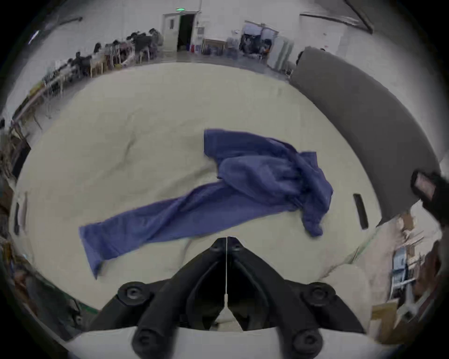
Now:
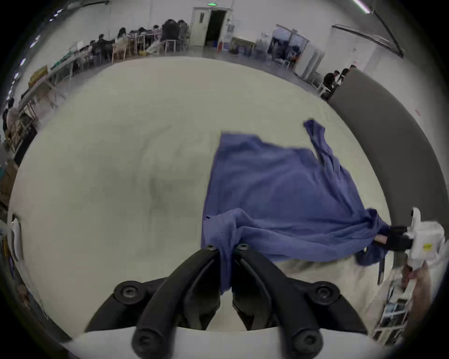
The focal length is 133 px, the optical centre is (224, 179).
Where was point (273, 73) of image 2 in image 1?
[246, 67]
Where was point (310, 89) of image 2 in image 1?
[284, 78]
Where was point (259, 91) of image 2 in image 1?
[213, 78]
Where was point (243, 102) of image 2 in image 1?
[197, 86]
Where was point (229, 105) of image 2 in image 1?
[185, 89]
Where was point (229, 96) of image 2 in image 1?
[187, 84]
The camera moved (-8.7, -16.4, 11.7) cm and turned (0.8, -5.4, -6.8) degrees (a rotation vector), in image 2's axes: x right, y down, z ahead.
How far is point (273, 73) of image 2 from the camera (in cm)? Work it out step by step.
Match in image 1: (246, 67)
Lens distortion: too large to triangulate
Depth by eye ≈ 316.0 cm
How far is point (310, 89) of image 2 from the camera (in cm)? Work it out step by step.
Match in image 1: (284, 78)
Lens distortion: too large to triangulate
Depth by eye ≈ 358.3 cm
